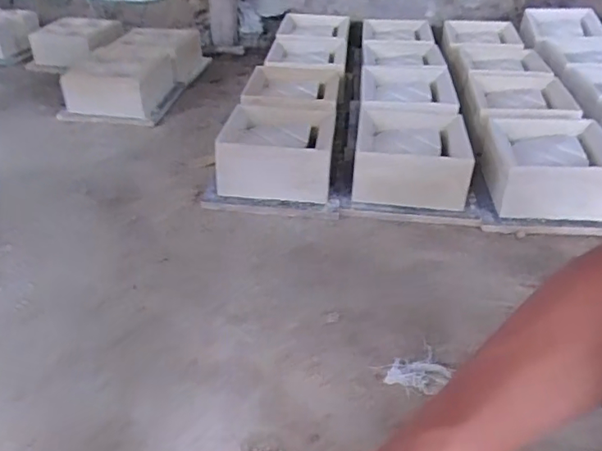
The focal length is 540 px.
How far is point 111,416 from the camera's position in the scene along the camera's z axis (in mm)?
613

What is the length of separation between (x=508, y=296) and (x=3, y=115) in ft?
4.08

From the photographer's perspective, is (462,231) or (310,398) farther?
(462,231)

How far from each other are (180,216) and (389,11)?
3.792 feet

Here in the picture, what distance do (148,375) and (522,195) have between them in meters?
0.69

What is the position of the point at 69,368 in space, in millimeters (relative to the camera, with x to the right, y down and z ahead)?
(-286, 177, 662)

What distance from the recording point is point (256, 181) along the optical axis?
0.95 meters

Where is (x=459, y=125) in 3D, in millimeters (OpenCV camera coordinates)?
(327, -205, 1103)

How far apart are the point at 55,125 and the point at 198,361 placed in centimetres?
84.2

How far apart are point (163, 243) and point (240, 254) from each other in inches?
5.14

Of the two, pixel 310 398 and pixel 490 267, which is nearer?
pixel 310 398

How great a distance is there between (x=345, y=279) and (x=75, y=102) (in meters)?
0.80

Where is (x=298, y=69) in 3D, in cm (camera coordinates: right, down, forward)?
(-0.5, -38.6, 132.4)

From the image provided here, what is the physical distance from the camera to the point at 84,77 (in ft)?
3.94

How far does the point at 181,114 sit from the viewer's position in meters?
1.34

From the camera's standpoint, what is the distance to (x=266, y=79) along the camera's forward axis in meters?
1.22

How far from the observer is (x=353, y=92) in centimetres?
143.0

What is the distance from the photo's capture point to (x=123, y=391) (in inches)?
25.05

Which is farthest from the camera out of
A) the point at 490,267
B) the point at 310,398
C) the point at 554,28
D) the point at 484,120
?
the point at 554,28

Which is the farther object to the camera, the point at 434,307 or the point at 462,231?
the point at 462,231

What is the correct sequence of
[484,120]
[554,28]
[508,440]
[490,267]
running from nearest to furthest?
1. [508,440]
2. [490,267]
3. [484,120]
4. [554,28]

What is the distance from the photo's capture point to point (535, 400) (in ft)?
1.00

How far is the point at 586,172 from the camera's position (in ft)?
3.01
